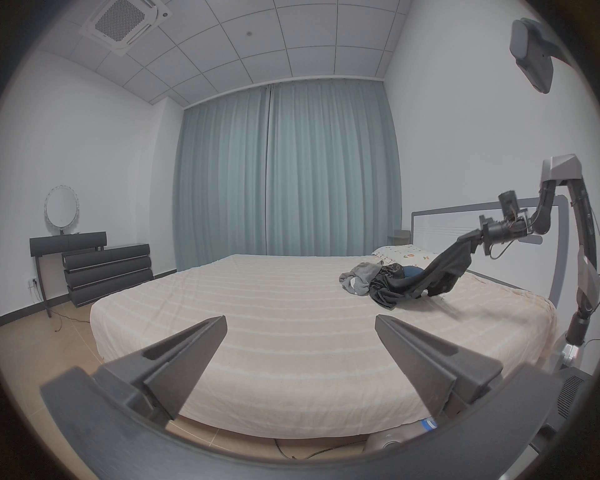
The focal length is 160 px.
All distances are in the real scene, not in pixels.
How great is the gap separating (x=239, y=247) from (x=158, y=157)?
192.3cm

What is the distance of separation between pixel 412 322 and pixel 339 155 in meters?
1.915

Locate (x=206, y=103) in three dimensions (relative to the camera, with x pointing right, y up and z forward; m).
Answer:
(-1.560, 2.292, 1.988)

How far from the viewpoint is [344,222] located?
1.878 meters

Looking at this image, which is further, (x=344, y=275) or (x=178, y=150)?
(x=178, y=150)

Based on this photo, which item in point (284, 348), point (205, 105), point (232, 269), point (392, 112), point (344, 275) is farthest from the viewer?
point (205, 105)

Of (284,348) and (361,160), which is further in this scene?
(361,160)

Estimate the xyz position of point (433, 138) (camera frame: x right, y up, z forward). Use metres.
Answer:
(1.174, 0.885, 1.006)

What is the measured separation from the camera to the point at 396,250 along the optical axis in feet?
4.105

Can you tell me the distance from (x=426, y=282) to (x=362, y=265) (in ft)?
1.126

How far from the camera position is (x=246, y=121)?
1923 mm

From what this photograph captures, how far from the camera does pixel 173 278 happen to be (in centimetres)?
84.0

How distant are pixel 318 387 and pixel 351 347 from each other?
0.147 meters

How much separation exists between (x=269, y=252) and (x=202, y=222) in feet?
3.588

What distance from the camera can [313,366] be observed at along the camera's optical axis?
30.7 centimetres

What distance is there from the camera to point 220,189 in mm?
2039

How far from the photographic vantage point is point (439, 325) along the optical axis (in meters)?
0.372

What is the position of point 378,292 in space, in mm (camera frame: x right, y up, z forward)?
(335, -226, 627)

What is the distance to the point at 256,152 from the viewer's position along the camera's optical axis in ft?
6.354

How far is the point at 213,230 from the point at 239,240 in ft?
1.436

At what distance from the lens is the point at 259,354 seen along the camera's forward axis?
0.341m

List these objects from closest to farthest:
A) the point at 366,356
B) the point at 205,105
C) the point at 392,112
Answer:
1. the point at 366,356
2. the point at 392,112
3. the point at 205,105

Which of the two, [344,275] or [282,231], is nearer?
[344,275]
